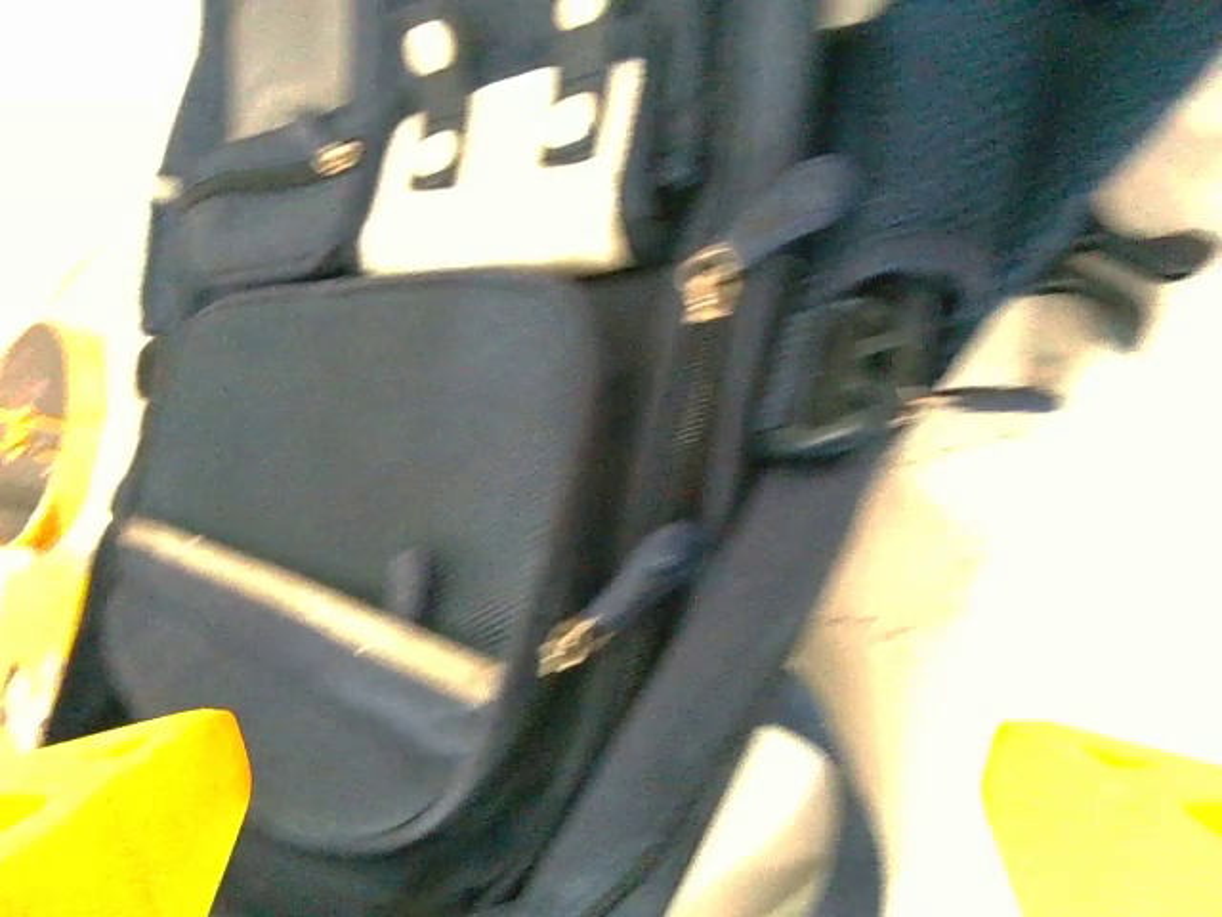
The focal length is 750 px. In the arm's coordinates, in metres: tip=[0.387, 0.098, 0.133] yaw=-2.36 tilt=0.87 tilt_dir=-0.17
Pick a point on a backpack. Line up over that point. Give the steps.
Backpack: pixel (548, 306)
Going straight down, the gripper lands at: (883, 703)
Offset right in the picture ≈ -0.057 m
Offset up in the picture ≈ 0.096 m
Picture right, in the arm's axes = (cos(yaw), sin(yaw)) = (cos(-2.36), sin(-2.36)) = (-0.710, -0.704)
Picture up, in the arm's axes = (-sin(yaw), cos(yaw)) = (0.704, -0.710)
Move = offset right * picture right + offset up * picture up = -0.057 * (-0.710, -0.704) + 0.096 * (0.704, -0.710) = (0.108, -0.028) m
Goal = tip + move = (0.387, 0.098) + (0.108, -0.028) = (0.495, 0.070) m
Length of the move = sqrt(0.108^2 + (-0.028)^2) = 0.112 m
Already lined up (within 0.02 m)? 0.112 >= 0.02, so no
